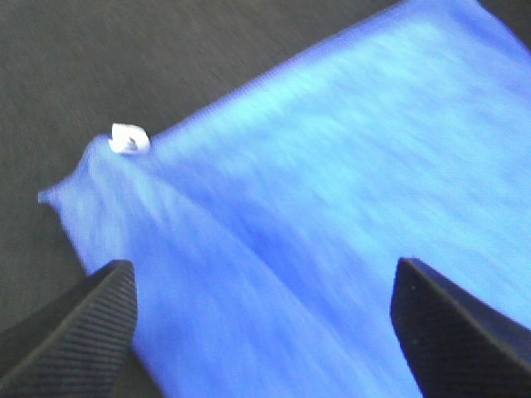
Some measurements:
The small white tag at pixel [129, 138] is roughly 2cm across.
